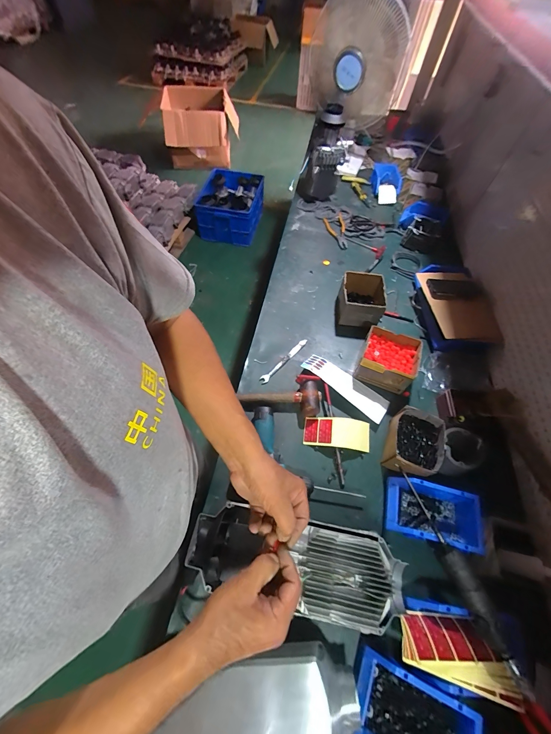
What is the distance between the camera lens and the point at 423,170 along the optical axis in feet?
4.284

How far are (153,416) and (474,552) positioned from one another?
688 millimetres

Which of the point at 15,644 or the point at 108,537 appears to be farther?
the point at 108,537

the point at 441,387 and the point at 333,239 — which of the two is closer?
the point at 441,387

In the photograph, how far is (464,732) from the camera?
47.1 cm

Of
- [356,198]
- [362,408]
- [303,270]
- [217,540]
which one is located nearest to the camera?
[217,540]

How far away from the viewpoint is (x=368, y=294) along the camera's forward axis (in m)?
0.972

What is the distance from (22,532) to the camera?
0.474 feet

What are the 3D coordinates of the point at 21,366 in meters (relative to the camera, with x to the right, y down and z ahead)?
(-0.133, 0.000, 0.149)

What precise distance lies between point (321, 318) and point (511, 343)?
546mm

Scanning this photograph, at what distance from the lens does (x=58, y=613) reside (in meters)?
0.177

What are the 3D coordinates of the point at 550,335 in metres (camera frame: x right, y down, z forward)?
(0.690, -0.080, 0.710)

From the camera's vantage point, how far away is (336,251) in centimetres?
113.2

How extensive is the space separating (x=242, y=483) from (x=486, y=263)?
1.443 meters

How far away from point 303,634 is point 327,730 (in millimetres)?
123

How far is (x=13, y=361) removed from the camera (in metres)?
0.146

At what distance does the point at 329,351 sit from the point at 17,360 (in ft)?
2.665

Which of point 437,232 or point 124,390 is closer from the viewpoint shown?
point 124,390

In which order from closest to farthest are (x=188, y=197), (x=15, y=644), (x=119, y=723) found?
(x=15, y=644) → (x=119, y=723) → (x=188, y=197)

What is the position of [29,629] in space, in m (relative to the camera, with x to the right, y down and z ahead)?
(-0.140, 0.149, 0.161)

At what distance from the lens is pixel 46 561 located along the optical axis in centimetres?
16.6

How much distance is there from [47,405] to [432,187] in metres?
1.619

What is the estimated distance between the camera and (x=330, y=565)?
46.0cm
